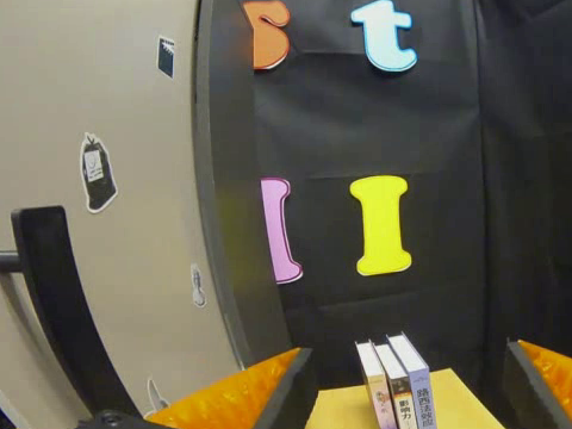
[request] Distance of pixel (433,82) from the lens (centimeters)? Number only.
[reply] 26.7
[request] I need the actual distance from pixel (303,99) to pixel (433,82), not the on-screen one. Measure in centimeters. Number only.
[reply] 10.5
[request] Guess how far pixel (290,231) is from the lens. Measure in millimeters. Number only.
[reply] 271
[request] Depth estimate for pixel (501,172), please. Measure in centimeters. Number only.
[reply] 25.4
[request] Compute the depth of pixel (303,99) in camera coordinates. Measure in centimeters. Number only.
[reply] 26.4
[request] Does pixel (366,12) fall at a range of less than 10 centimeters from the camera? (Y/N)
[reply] N
